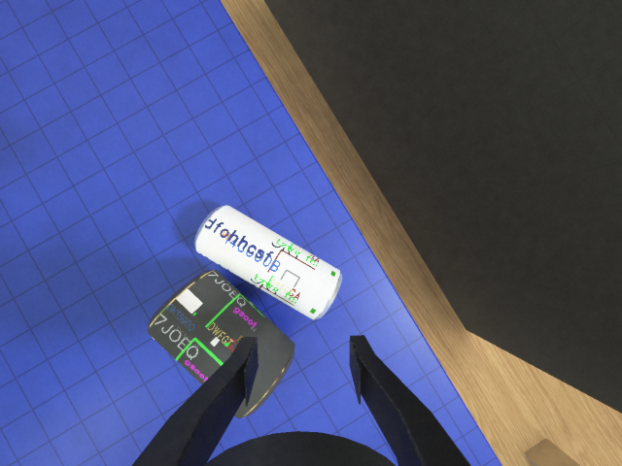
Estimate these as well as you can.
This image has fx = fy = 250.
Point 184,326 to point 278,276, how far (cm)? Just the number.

8.1

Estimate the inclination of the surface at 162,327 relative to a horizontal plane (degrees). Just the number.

16

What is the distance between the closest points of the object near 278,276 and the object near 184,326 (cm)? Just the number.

0.5

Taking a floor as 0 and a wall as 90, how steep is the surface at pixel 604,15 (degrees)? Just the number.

90

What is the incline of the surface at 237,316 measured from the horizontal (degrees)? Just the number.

54

